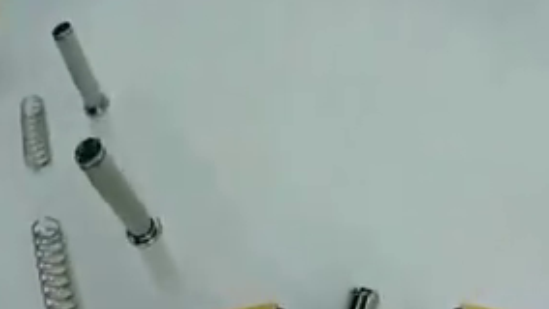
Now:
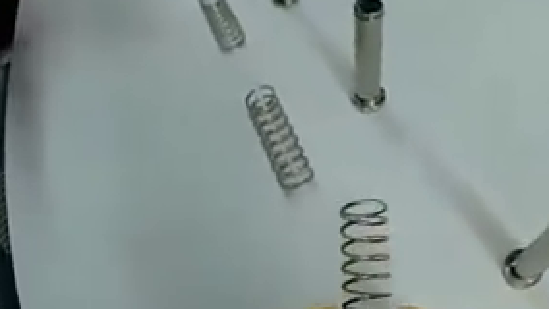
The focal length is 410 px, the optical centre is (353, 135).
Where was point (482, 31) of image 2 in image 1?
[297, 141]
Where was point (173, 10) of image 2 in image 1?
[11, 115]
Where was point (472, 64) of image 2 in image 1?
[272, 189]
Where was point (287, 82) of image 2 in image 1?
[78, 210]
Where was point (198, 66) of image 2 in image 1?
[14, 184]
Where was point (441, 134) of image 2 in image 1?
[213, 283]
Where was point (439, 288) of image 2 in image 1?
out of view
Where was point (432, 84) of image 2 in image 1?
[217, 217]
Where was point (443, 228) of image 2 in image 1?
out of view
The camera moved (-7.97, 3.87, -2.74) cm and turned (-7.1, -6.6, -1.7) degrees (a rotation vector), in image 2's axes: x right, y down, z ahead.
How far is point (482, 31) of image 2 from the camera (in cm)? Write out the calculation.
In image 1: (297, 141)
Lens distortion: too large to triangulate
Depth ≈ 22.7 cm
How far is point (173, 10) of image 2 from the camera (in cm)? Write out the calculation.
In image 1: (11, 115)
Lens distortion: too large to triangulate
Depth ≈ 24.9 cm
